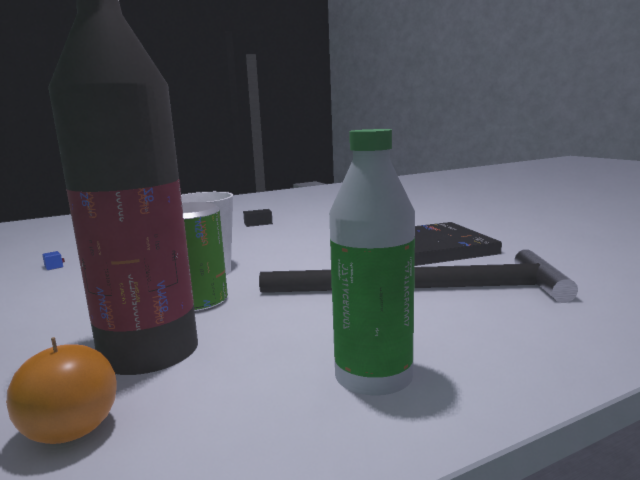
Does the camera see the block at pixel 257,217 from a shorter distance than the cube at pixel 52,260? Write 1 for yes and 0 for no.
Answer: 0
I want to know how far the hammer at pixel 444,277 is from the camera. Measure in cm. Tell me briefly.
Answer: It's roughly 55.4 cm from the lens.
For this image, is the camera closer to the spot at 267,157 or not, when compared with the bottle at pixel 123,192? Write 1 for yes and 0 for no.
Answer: 0
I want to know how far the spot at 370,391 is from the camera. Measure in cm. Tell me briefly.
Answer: The spot at 370,391 sits about 36.3 cm away.
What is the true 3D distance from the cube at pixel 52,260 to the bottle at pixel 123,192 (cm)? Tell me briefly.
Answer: Estimated: 40.7 cm.
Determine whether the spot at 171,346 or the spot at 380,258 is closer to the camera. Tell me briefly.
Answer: The spot at 380,258 is closest.
